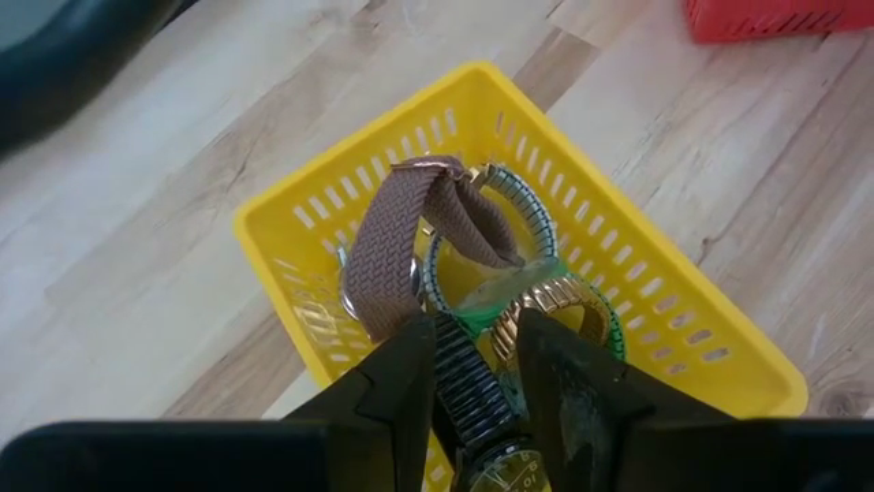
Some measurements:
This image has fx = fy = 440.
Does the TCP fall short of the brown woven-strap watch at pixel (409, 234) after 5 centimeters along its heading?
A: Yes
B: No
B
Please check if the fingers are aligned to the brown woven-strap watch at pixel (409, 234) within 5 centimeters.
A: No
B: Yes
B
